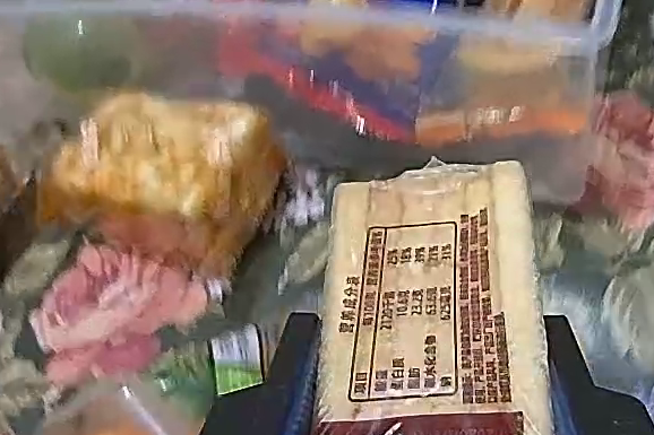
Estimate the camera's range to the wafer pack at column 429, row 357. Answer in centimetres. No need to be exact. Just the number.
11

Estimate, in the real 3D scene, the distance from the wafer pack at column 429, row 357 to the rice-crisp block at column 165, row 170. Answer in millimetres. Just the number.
122

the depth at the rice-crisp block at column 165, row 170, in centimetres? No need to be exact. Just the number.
20

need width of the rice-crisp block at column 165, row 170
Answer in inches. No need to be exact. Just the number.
2

